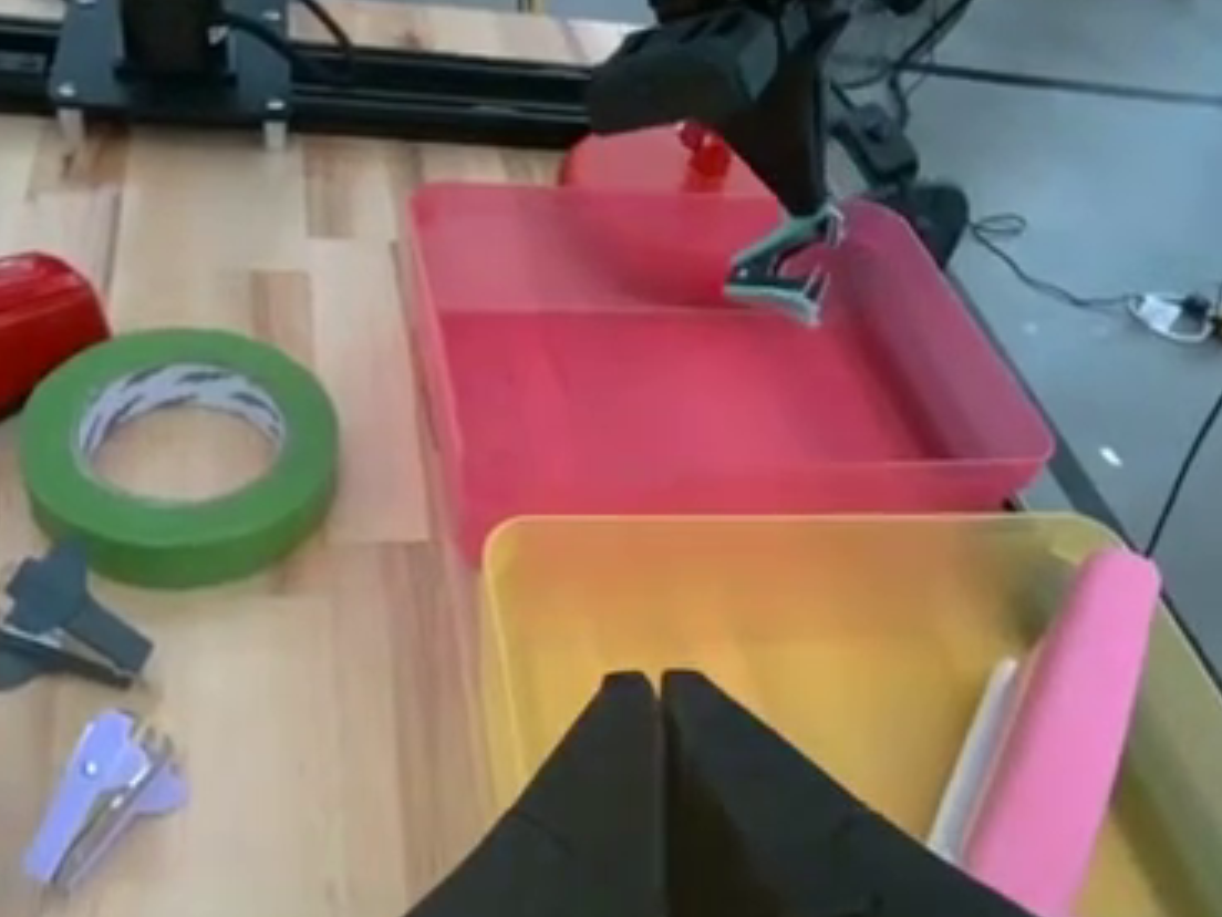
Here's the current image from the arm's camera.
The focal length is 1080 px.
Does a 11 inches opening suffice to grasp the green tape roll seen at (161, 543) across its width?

Yep.

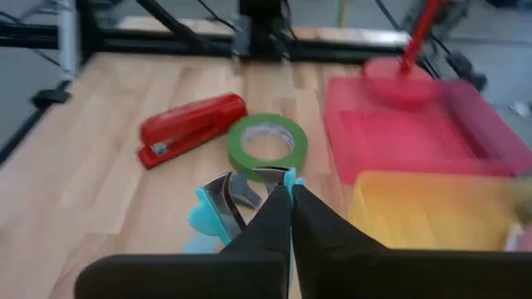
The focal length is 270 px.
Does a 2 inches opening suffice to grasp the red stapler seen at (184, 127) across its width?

Nope.

